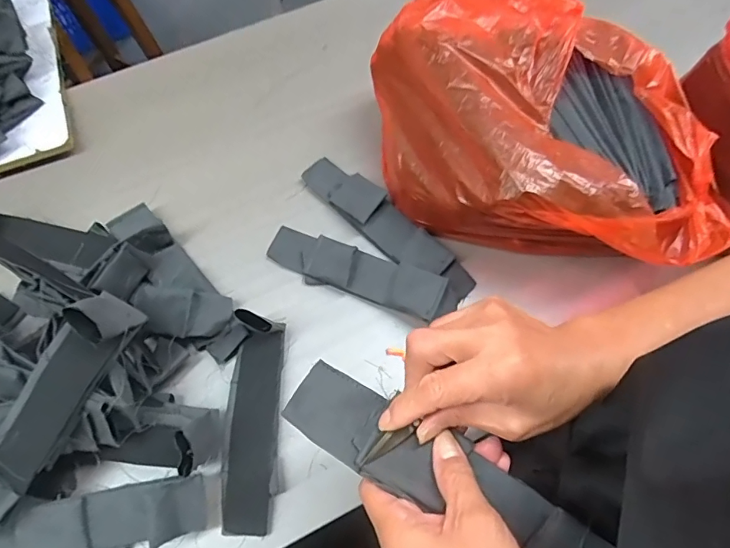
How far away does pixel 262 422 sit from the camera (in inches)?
18.14

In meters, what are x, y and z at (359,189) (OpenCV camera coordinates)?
(-0.006, -0.096, 0.536)

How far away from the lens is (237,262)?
528 mm

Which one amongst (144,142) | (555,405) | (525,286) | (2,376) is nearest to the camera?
(555,405)

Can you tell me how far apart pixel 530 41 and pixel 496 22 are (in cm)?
3.8

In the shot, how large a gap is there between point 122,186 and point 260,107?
7.94 inches

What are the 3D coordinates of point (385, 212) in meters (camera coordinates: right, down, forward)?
(0.023, -0.069, 0.531)

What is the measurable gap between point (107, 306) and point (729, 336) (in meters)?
0.414

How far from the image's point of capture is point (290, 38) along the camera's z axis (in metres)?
0.619

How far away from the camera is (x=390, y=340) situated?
49.5 cm

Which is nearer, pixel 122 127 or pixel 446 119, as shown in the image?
pixel 446 119

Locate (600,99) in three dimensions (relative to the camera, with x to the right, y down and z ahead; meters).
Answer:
(0.229, -0.169, 0.458)

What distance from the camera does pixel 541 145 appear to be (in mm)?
401

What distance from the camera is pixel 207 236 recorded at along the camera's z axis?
1.771 ft

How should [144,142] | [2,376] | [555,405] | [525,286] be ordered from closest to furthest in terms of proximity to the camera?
[555,405], [2,376], [525,286], [144,142]

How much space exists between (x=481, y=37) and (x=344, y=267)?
0.259 m

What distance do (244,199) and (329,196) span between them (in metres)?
0.111

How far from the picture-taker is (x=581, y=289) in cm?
51.6

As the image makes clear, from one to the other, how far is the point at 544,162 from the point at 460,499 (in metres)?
0.275

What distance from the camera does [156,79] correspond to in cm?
61.8

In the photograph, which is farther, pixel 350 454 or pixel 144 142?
pixel 144 142

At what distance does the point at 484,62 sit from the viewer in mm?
428

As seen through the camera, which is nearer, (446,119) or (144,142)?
(446,119)
